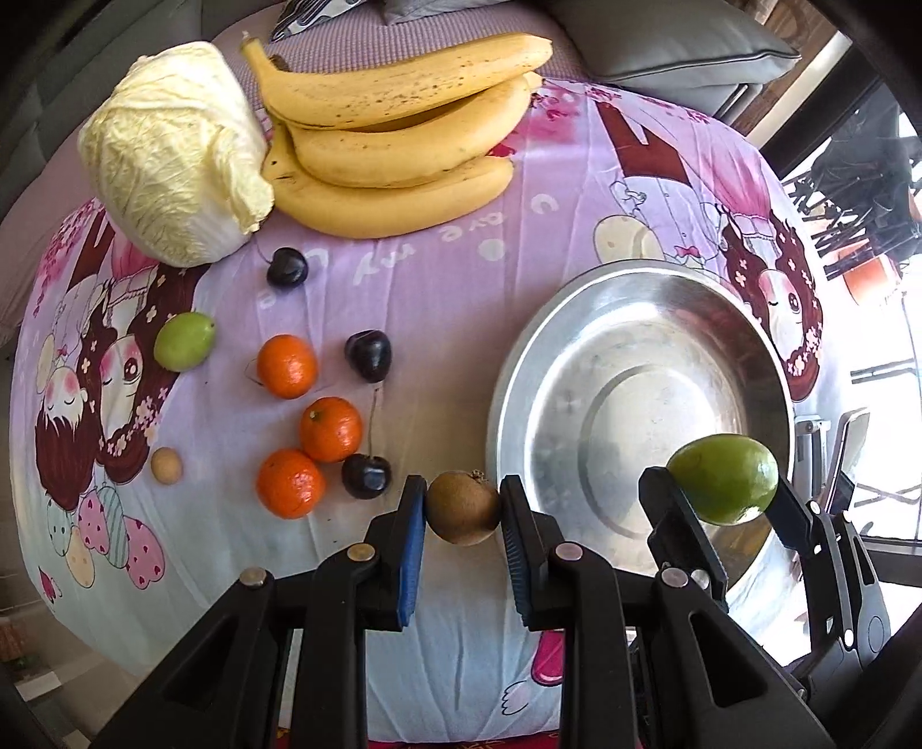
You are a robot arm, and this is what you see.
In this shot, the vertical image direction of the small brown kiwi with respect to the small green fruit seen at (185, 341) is down.
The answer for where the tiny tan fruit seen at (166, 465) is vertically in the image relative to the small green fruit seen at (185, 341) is down.
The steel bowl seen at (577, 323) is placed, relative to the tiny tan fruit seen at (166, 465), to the right in this shot.
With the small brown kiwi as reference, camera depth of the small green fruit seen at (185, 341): farther.
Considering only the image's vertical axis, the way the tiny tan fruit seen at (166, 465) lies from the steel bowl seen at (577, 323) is down.
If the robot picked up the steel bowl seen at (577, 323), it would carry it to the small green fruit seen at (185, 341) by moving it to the left in the frame.
